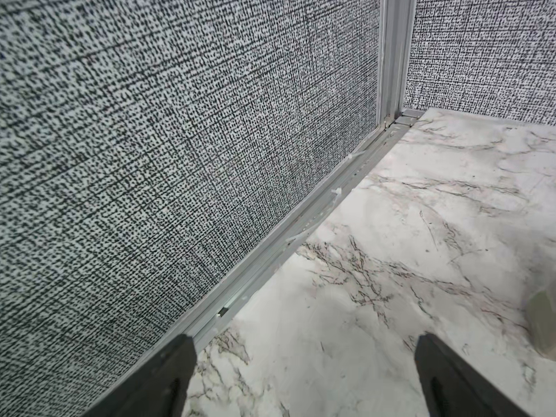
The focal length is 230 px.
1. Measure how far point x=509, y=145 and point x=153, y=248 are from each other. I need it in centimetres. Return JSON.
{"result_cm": 45.9}
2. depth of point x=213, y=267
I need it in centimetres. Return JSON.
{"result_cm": 31.2}
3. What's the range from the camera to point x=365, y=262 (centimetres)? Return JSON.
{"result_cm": 23.1}
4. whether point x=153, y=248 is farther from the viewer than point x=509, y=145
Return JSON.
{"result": false}
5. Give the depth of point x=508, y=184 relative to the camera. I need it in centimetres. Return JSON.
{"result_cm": 24.8}
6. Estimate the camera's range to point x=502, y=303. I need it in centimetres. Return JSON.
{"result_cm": 17.4}
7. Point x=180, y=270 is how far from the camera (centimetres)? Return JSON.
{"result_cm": 27.8}
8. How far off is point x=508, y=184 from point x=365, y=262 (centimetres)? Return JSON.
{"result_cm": 19.8}
